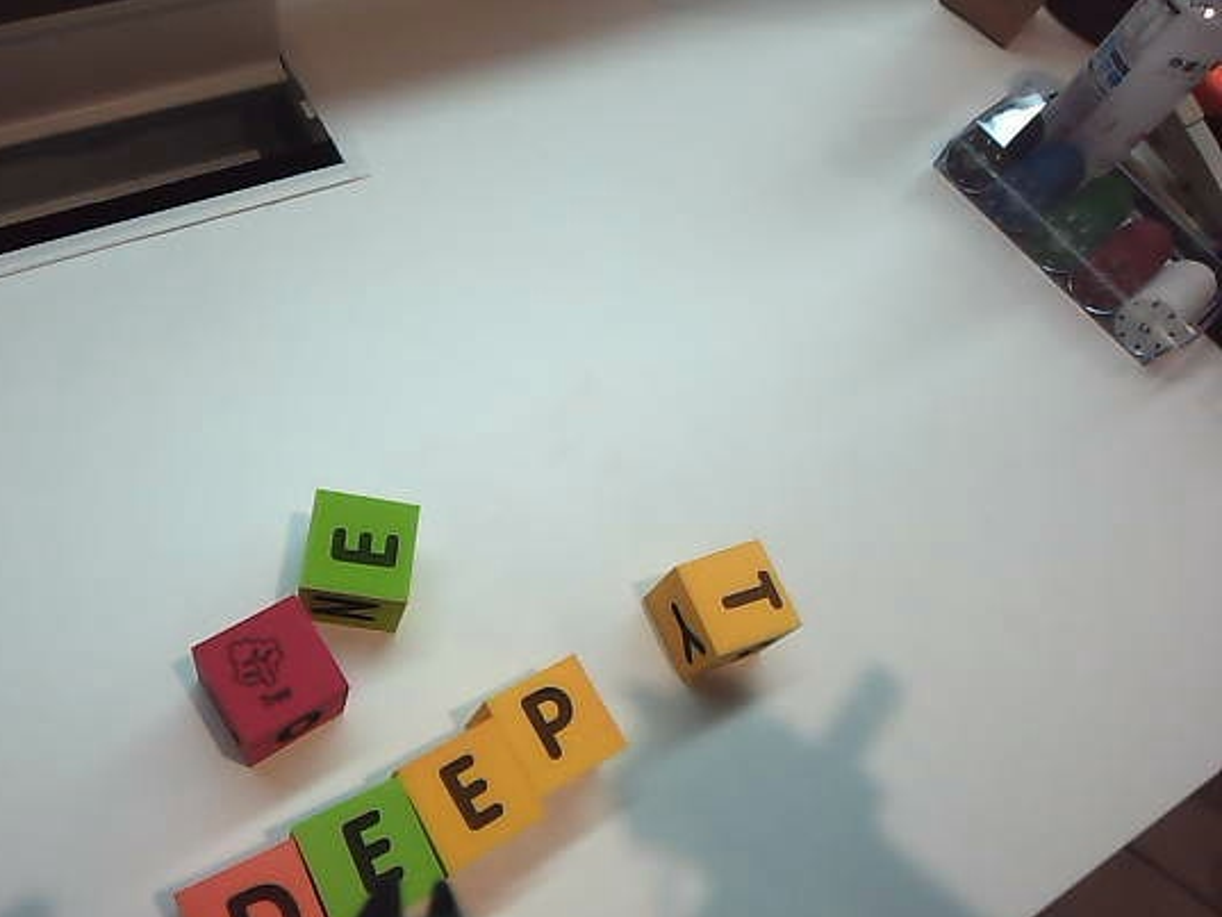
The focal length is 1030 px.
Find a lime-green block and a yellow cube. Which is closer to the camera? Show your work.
Lime-green block: at (365, 840), depth ≈ 43.5 cm
Yellow cube: at (717, 608), depth ≈ 51.5 cm
Depths: 43.5 < 51.5
Closer to the camera: lime-green block
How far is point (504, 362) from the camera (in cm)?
60.5
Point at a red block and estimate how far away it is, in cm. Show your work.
Location: (269, 670)
Endpoints: (216, 709), (326, 648)
Size in pixels = √((326 - 216)² + (709 - 648)²) = 126 px
Real size ≈ 5.3 cm
Depth = focal length · real size / size in pixels = 1030 · 5.3 / 126 = 43.3 cm
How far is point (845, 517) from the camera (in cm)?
61.3
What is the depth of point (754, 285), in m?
0.669
